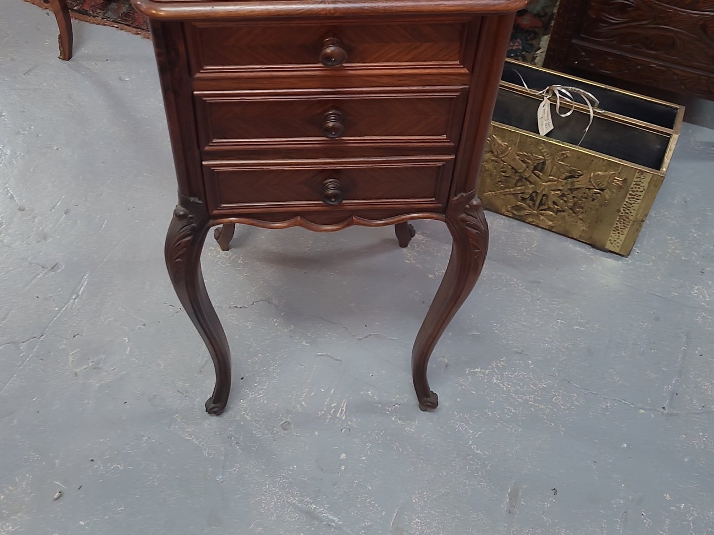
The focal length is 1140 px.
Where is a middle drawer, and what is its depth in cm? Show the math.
Position in the image: (328, 118)
Edge pixels: (197, 121), (462, 116)
Size in the image = √((462 − 197)² + (121 − 116)²) = 265 px
Real size ≈ 30.2 cm
Distance = focal length × real size / size in the image = 1140 × 30.2 / 265 = 129.9 cm
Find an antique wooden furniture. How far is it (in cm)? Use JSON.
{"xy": [327, 37], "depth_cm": 122.6}
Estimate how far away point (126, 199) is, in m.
2.042
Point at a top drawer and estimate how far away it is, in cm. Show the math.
Position in the image: (331, 46)
Edge pixels: (189, 49), (471, 44)
Size in the image = √((471 − 189)² + (49 − 44)²) = 282 px
Real size ≈ 30.4 cm
Distance = focal length × real size / size in the image = 1140 × 30.4 / 282 = 122.9 cm
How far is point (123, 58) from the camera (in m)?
2.367
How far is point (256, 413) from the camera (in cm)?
170.6
